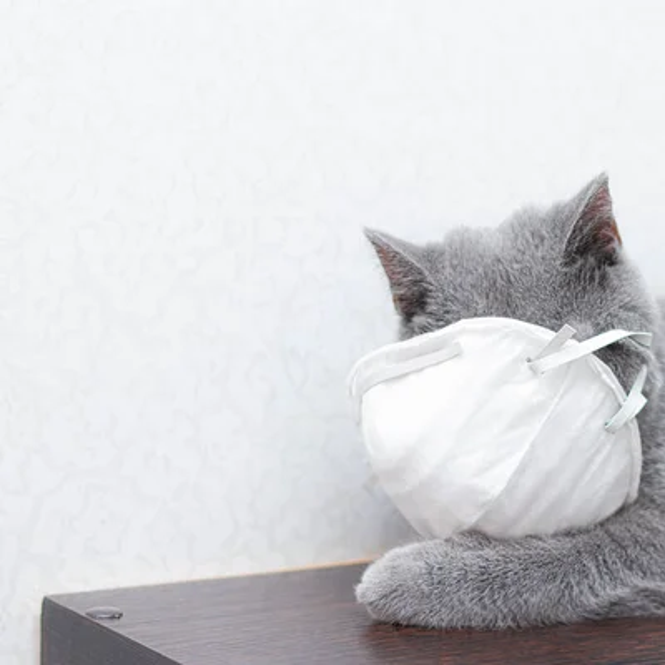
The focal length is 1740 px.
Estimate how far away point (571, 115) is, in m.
0.904
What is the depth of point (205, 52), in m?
0.797
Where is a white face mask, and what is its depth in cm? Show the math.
Position in the image: (499, 428)
Edges: (359, 414), (639, 441)
Apparent span = sqrt((639 - 359)^2 + (441 - 414)^2) = 281 px
Real span: about 11.5 cm
Depth = focal length * real span / apparent span = 1740 * 11.5 / 281 = 71.2 cm
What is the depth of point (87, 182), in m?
0.770
